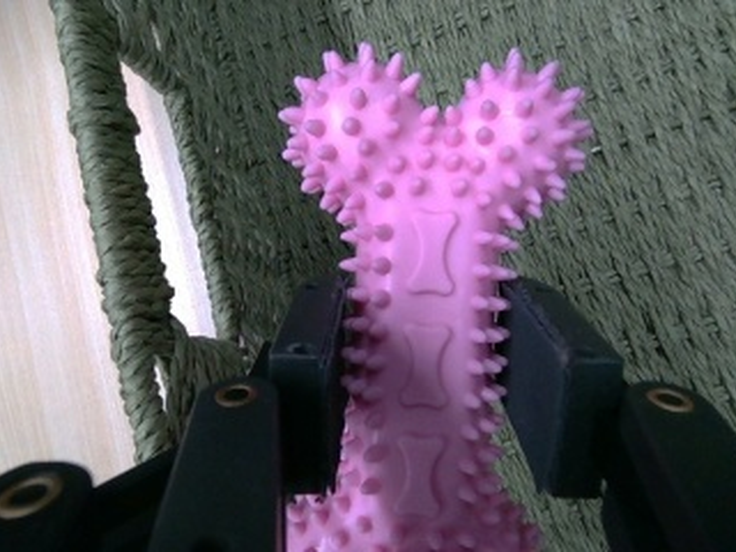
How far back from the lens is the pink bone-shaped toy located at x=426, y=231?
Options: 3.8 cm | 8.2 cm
8.2 cm
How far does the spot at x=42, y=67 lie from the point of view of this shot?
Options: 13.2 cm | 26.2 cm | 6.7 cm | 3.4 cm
26.2 cm
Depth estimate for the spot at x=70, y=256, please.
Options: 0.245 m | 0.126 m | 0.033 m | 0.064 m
0.245 m
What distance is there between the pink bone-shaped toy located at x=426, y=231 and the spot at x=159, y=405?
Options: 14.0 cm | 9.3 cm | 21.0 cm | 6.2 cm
6.2 cm
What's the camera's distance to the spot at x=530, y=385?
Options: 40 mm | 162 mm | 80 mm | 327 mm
80 mm
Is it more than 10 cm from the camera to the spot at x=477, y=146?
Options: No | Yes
No
